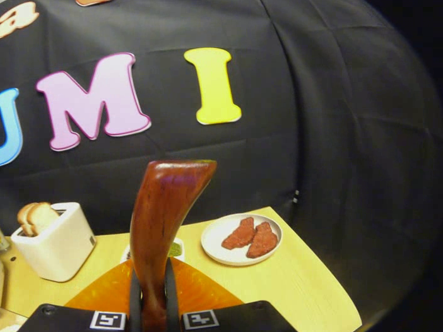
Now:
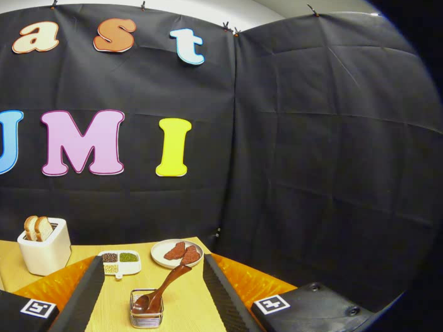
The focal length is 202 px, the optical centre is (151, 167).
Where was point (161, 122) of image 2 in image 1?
[187, 54]
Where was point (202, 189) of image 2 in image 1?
[269, 136]
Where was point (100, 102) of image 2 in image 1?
[101, 50]
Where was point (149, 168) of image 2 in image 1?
[186, 116]
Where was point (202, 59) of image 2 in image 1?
out of view
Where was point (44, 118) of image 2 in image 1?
[39, 86]
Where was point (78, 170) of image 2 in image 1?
[92, 135]
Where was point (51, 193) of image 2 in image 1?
[69, 172]
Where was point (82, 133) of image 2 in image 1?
[86, 89]
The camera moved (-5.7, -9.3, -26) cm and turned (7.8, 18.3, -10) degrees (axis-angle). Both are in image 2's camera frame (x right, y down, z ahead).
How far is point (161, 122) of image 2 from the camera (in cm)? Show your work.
Same point in image 1: (187, 54)
Lens distortion: too large to triangulate
Depth: about 89.1 cm
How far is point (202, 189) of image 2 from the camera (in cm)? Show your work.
Same point in image 1: (269, 136)
Lens distortion: too large to triangulate
Depth: about 99.5 cm
